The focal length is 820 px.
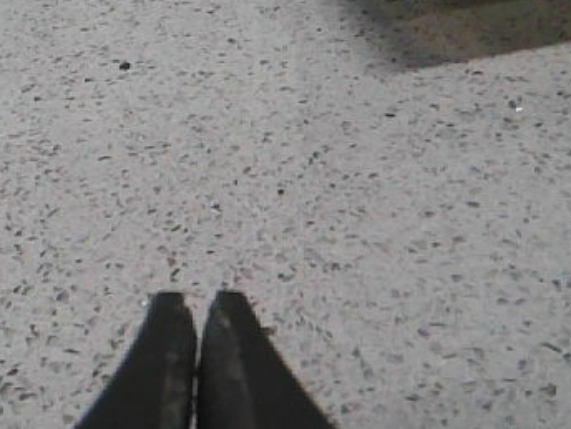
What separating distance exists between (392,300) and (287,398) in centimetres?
9.6

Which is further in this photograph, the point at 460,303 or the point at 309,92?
the point at 309,92

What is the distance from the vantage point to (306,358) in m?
0.17

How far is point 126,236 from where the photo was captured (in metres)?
0.20

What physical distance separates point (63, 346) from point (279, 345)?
0.04 metres

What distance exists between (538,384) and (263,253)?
0.06 m

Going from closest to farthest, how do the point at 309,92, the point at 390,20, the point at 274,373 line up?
the point at 274,373
the point at 309,92
the point at 390,20

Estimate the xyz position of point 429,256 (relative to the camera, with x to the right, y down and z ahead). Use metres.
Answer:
(0.032, 0.009, 0.189)

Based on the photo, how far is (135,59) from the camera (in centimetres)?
25.8

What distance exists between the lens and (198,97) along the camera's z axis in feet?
0.79

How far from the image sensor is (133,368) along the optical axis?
9.1cm

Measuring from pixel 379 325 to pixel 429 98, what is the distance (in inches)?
3.30

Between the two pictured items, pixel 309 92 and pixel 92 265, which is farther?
pixel 309 92

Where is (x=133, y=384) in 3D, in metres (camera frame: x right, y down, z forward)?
(-0.016, 0.018, 0.087)

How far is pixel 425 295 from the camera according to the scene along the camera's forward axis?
181mm

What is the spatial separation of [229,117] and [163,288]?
2.60 inches

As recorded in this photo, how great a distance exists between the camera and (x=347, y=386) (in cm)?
16.5

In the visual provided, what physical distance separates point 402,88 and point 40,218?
0.11m

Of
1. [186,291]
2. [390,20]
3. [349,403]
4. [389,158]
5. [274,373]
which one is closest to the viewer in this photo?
[274,373]

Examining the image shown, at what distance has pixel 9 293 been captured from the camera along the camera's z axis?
0.603 feet

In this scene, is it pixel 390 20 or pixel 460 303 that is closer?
pixel 460 303

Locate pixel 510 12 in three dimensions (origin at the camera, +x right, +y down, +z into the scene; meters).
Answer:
(0.073, -0.066, 0.270)

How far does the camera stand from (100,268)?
7.44 inches
